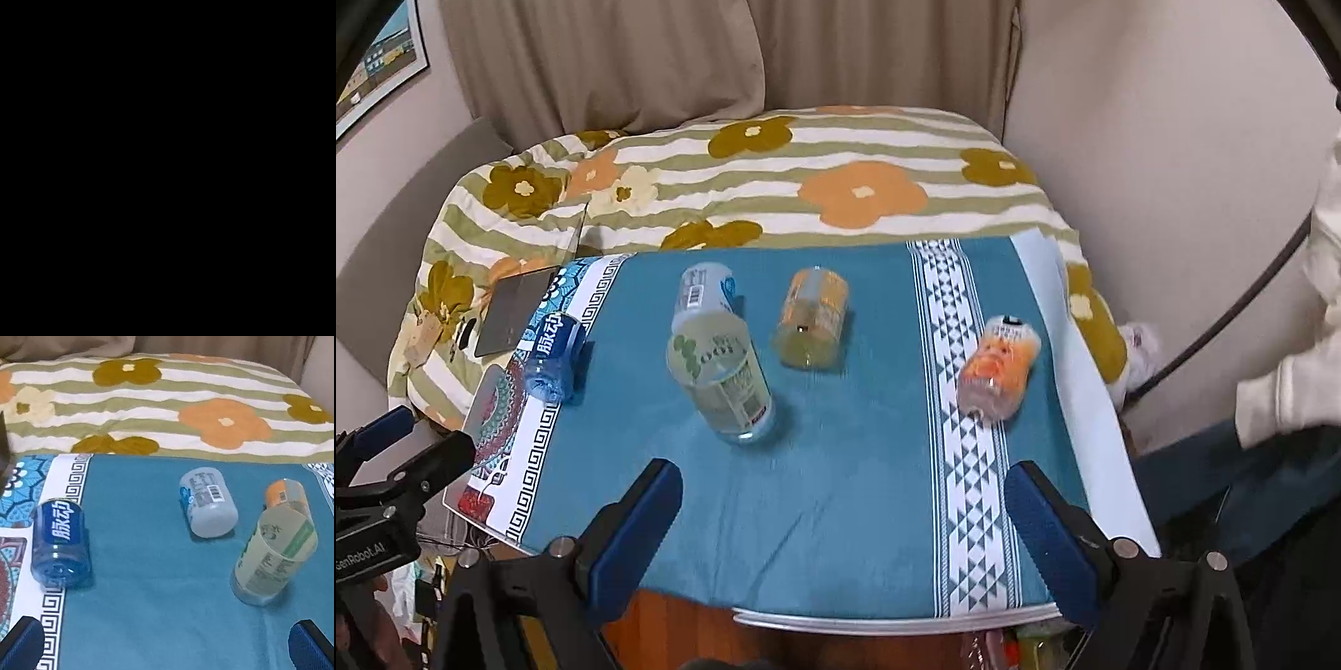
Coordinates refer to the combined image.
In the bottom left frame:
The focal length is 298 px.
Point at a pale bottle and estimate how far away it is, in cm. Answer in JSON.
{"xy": [209, 504], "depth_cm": 34.0}
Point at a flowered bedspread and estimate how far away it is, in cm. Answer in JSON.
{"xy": [122, 396], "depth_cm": 91.3}
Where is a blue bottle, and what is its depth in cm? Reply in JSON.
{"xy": [61, 545], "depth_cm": 29.2}
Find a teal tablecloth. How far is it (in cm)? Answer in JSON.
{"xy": [170, 650], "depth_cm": 29.5}
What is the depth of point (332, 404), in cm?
112.1
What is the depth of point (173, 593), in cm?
33.5
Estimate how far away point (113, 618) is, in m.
0.312
